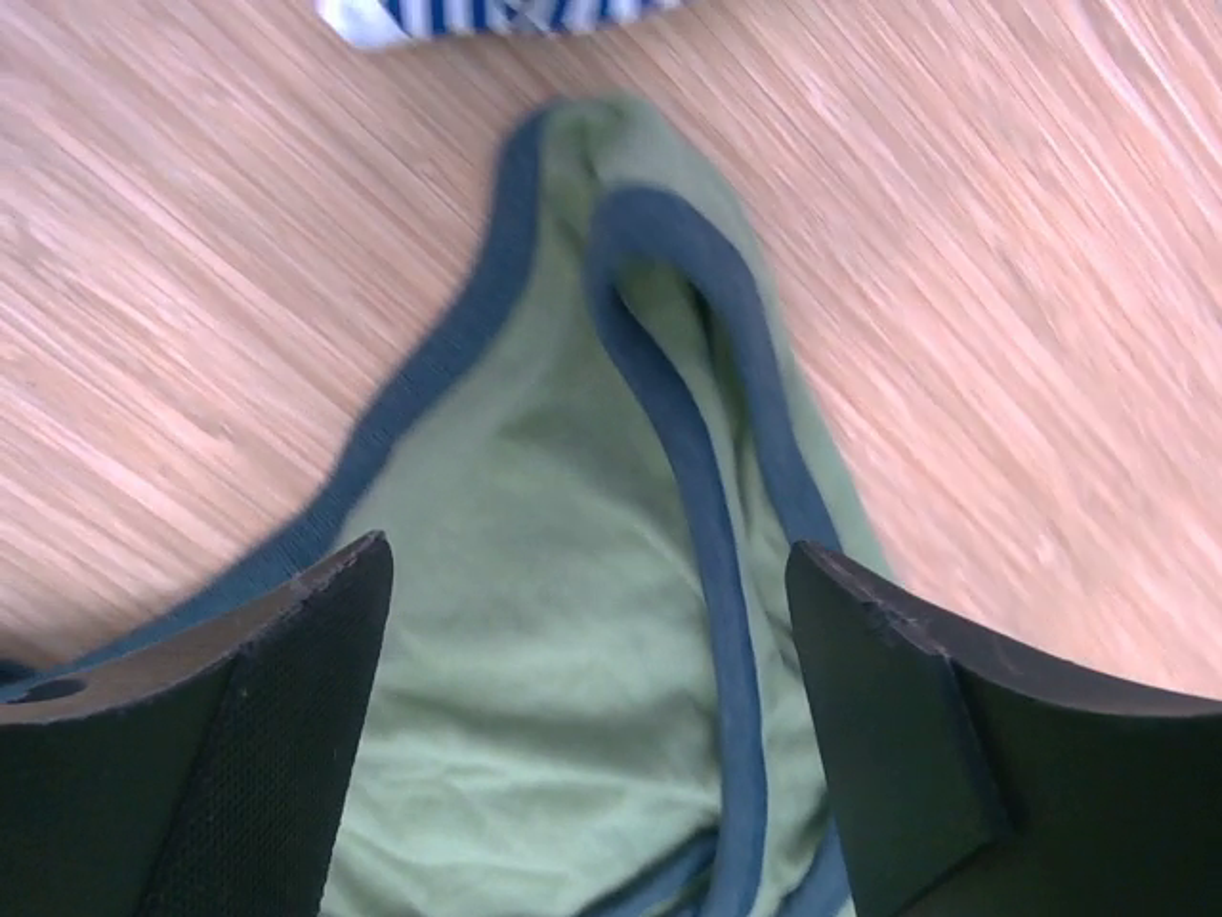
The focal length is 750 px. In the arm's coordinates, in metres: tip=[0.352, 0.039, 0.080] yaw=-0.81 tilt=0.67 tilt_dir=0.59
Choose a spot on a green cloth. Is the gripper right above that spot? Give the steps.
Green cloth: at (541, 763)
Where the gripper would land: (566, 475)
Error right in the image ≈ -0.009 m
Error up in the image ≈ -0.095 m
Image right, in the arm's axes = (cos(yaw), sin(yaw)) = (cos(-0.81), sin(-0.81)) = (0.689, -0.724)
Image up, in the arm's axes = (-sin(yaw), cos(yaw)) = (0.724, 0.689)
Move = error right · image right + error up · image up = -0.009 · (0.689, -0.724) + (-0.095) · (0.724, 0.689) = (-0.075, -0.059) m
Target = tip + move = (0.352, 0.039) + (-0.075, -0.059) = (0.277, -0.020) m
Distance to move = √((-0.075)² + (-0.059)²) = 0.095 m
Lined up (within 0.02 m)? 0.095 ≥ 0.02, so no
